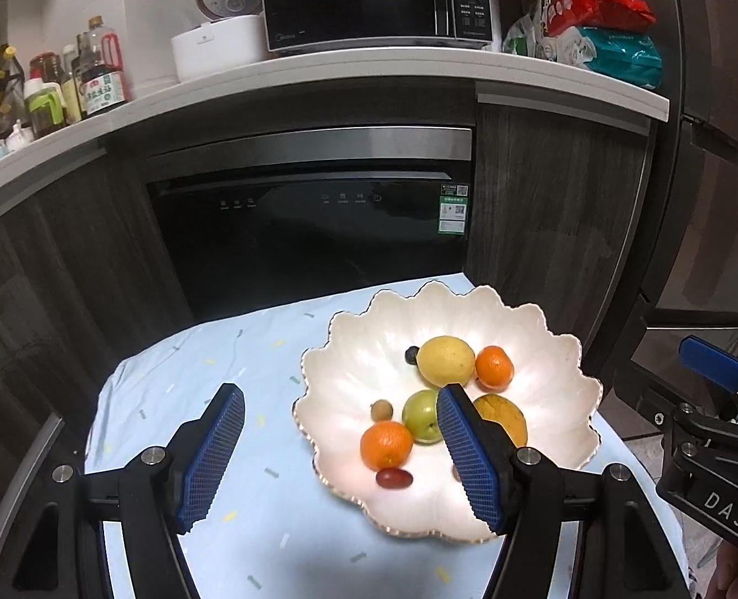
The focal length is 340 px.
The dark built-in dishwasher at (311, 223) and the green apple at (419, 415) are three hundred eighty-four millimetres apart.
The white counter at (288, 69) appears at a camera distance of three hundred seventy-three millimetres.
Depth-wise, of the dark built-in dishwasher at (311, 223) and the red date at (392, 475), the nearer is the red date.
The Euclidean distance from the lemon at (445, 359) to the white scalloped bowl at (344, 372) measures one hundred two millimetres.
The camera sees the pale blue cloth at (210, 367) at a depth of three hundred eighty-four millimetres.
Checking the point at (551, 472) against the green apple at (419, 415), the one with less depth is the point at (551, 472).
